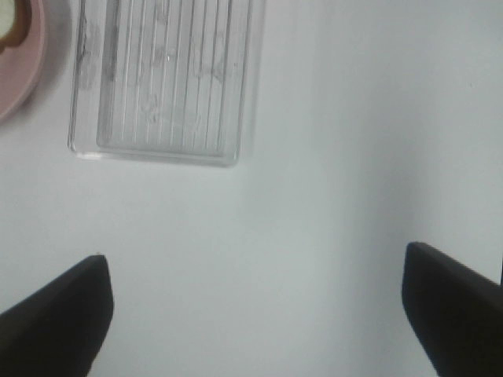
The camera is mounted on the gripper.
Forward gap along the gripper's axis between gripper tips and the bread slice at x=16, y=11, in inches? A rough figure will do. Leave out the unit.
10
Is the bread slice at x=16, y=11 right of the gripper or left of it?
left
